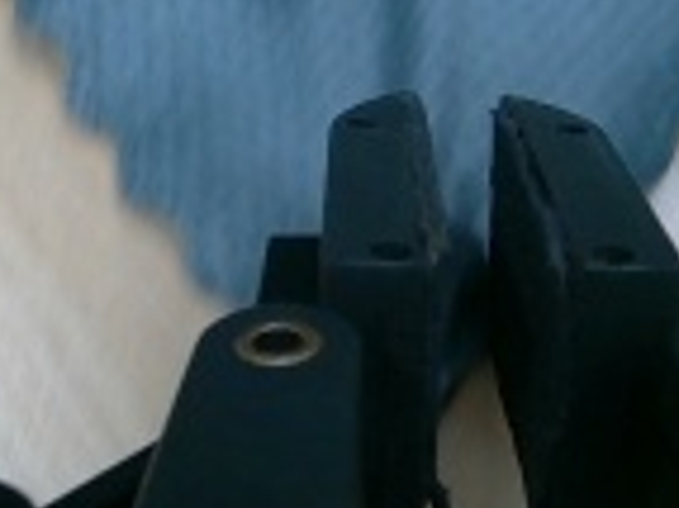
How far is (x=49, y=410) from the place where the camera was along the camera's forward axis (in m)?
0.11

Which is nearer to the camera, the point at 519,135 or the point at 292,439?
the point at 292,439

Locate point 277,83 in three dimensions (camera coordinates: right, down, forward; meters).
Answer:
(-0.006, -0.018, 0.108)

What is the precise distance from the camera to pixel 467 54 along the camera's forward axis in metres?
0.11

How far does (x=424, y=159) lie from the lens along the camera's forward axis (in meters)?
0.09

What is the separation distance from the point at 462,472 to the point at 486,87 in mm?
40

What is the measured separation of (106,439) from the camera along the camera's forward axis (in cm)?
11.0

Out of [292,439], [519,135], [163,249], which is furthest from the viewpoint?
[163,249]

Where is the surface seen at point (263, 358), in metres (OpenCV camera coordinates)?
(-0.005, 0.007, 0.069)

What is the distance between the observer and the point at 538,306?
3.19 inches

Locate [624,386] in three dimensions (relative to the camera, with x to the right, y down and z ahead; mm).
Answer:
(21, 9, 75)

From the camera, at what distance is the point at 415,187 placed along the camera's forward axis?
0.274 ft

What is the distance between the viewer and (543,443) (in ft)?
0.26

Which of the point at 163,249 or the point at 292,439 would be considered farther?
the point at 163,249

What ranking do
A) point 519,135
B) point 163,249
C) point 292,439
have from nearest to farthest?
1. point 292,439
2. point 519,135
3. point 163,249

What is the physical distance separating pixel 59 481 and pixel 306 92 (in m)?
0.05

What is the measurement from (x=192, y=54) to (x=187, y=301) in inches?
1.05

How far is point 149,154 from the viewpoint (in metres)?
0.11

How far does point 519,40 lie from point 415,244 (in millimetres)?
43

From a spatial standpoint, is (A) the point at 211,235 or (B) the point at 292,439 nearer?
(B) the point at 292,439

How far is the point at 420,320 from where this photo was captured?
0.07 meters

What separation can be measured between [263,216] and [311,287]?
19 millimetres
